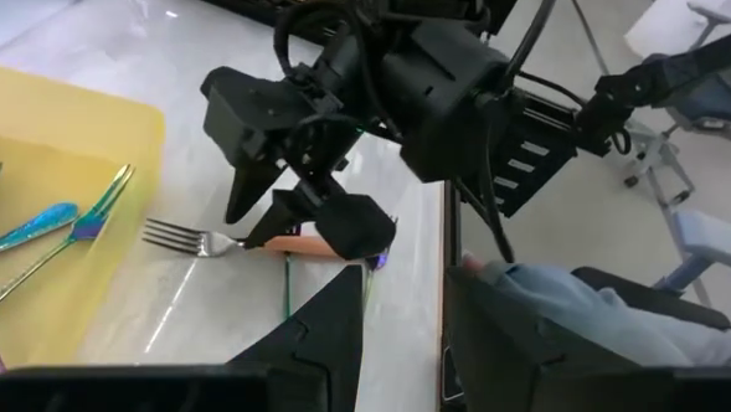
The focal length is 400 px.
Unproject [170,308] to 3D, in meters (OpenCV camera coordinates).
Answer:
(-0.142, 0.074, 0.290)

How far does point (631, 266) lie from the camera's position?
1.573m

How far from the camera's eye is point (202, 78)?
0.448 metres

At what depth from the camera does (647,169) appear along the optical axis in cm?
205.6

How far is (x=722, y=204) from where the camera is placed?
2.030 metres

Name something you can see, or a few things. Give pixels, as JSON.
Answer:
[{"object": "office chair", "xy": [715, 17]}]

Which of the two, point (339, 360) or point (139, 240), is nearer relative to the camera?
point (339, 360)

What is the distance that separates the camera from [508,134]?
59.6 cm

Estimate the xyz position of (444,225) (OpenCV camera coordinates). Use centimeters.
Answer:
(8.4, 2.0, 42.7)

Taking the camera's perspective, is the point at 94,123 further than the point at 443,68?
Yes

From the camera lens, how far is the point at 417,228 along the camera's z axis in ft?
1.357

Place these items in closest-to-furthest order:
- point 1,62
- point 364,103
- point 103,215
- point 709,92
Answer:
1. point 364,103
2. point 103,215
3. point 1,62
4. point 709,92

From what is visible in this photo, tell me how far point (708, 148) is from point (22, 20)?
306.7 centimetres

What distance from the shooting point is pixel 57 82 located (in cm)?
29.5

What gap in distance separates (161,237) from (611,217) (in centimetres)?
187.2

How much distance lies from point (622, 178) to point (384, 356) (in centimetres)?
207.4

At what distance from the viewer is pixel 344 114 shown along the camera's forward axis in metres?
0.261

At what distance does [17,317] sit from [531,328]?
317 millimetres
